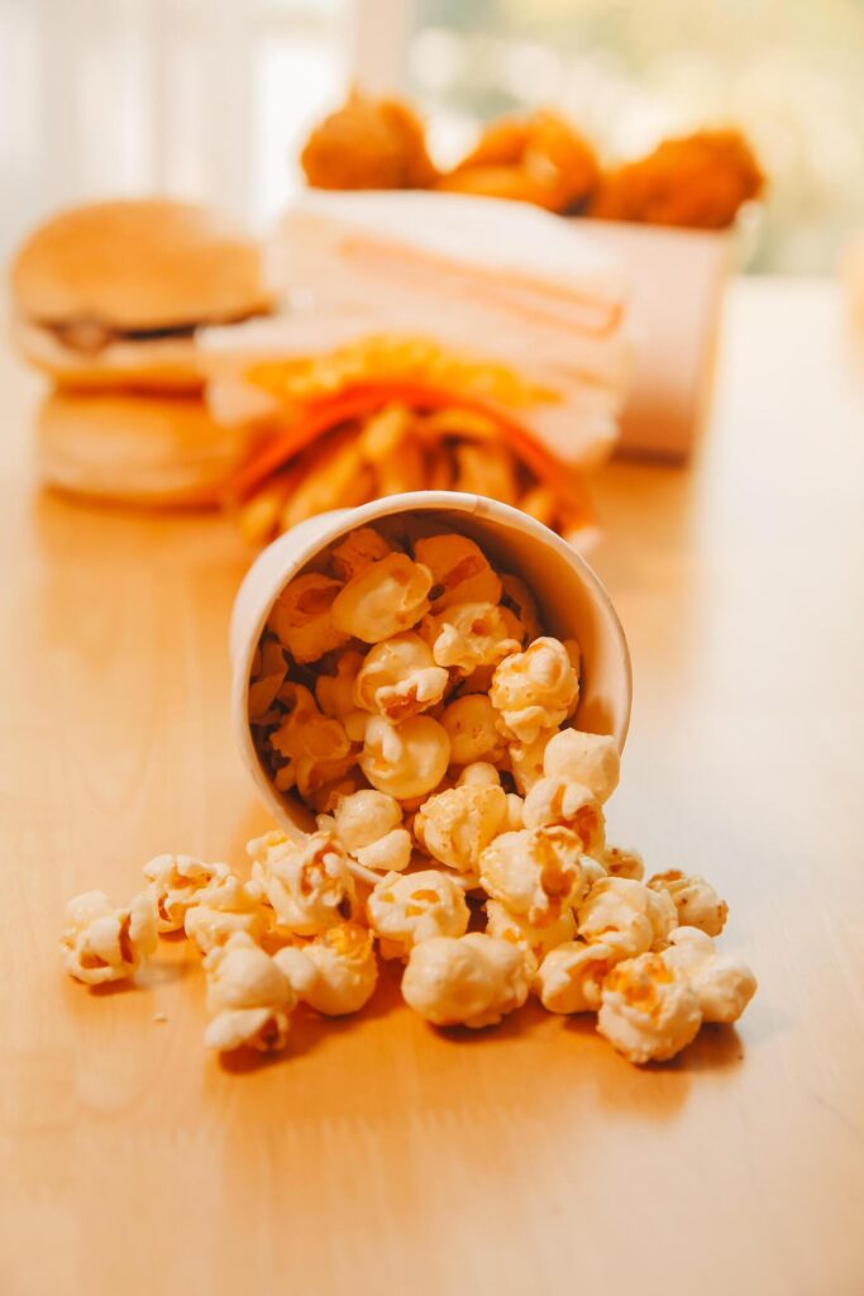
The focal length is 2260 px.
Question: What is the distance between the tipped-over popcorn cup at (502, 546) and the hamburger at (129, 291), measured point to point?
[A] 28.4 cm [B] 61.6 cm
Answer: [A]

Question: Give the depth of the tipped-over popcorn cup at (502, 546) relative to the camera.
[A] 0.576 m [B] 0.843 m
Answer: [A]

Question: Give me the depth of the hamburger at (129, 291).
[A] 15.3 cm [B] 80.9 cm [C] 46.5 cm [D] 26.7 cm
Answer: [B]

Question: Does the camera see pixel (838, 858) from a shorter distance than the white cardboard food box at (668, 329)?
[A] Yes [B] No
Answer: [A]

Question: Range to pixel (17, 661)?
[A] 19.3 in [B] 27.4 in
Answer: [B]

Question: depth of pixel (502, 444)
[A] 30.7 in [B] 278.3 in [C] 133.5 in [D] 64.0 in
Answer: [A]

